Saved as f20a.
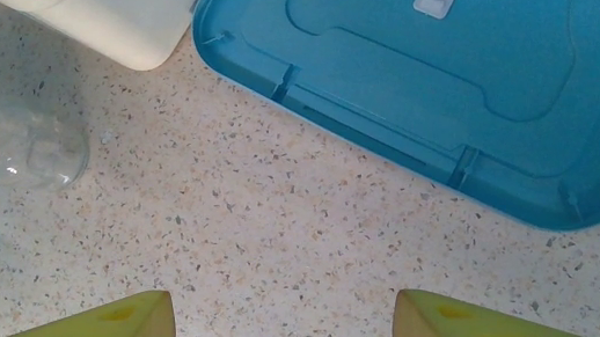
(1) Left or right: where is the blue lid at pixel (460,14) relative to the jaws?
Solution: right
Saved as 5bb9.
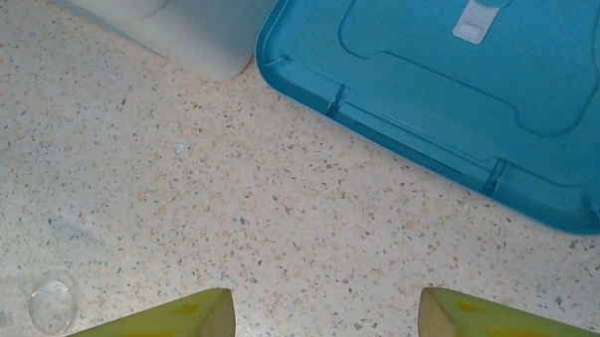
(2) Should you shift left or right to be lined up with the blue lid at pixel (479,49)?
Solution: right
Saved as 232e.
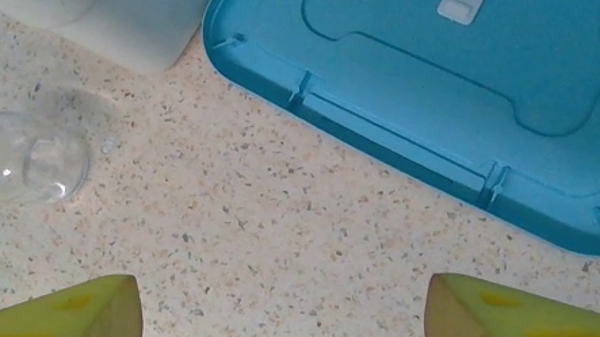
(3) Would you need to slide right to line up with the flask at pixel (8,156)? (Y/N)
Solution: N
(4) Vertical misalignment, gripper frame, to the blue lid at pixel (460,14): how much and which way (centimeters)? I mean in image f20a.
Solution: up 2.7 cm
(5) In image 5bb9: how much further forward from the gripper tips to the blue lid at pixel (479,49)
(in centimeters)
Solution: 17.7 cm
